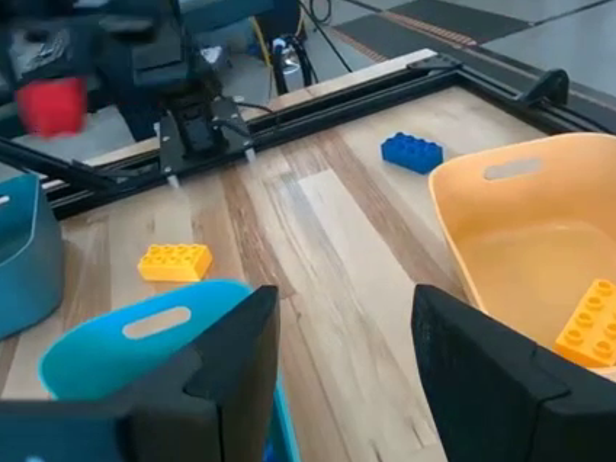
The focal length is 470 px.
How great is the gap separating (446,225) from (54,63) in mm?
329

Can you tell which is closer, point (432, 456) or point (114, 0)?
point (432, 456)

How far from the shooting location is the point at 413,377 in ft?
1.03

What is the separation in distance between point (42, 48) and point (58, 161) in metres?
0.27

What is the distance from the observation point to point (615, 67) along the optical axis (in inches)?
100.11

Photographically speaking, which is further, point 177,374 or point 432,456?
point 432,456

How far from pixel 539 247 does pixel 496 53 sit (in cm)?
308.3

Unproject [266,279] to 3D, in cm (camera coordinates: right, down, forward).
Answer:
(-3.8, 4.5, 42.9)

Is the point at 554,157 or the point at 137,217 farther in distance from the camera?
the point at 137,217

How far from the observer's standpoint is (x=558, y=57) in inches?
110.20

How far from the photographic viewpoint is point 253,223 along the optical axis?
50.7 centimetres

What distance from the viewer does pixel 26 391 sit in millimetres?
383

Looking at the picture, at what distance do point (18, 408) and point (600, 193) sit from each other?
410 millimetres

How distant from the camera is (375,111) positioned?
0.66m

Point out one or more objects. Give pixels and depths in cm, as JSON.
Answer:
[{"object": "small yellow block", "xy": [175, 260], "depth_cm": 44.5}]

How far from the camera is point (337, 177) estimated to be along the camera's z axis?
54.1 cm

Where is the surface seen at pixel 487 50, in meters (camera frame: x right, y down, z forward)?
(1.193, -1.203, 3.099)

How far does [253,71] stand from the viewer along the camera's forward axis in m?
3.34
